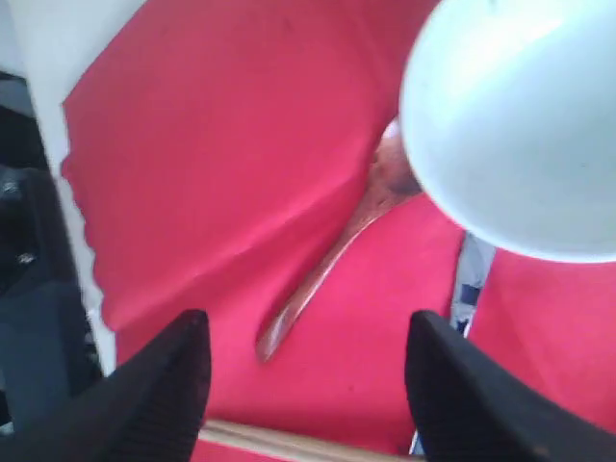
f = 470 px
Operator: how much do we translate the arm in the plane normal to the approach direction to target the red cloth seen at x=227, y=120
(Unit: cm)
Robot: left 5.3 cm; up 1.8 cm
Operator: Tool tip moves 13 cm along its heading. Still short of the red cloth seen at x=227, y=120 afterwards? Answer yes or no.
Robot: yes
